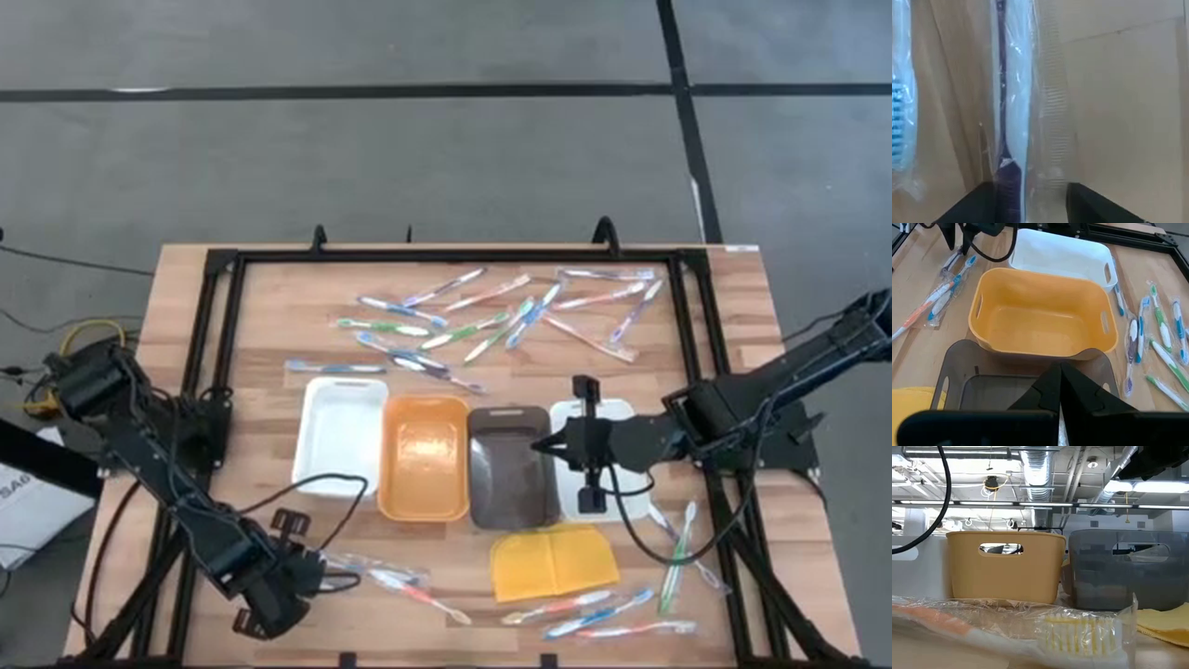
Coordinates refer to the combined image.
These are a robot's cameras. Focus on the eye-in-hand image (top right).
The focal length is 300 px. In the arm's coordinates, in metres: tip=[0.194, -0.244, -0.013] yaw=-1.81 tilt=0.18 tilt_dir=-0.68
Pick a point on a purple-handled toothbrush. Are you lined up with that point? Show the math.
Purple-handled toothbrush: pixel (1008, 108)
Where the gripper would land: (1031, 182)
Offset right in the picture ≈ -0.009 m
Offset up in the picture ≈ 0.030 m
Picture right, in the arm's axes = (cos(yaw), sin(yaw)) = (cos(-1.81), sin(-1.81)) = (-0.237, -0.972)
Picture up, in the arm's axes = (-sin(yaw), cos(yaw)) = (0.972, -0.237)
Move = offset right × picture right + offset up × picture up = -0.009 × (-0.237, -0.972) + 0.030 × (0.972, -0.237) = (0.031, 0.002) m
New position = tip + move = (0.194, -0.244) + (0.031, 0.002) = (0.225, -0.242) m
Distance to move = √(0.031² + 0.002²) = 0.031 m
Lined up (within 0.02 m)? 0.031 ≥ 0.02, so no
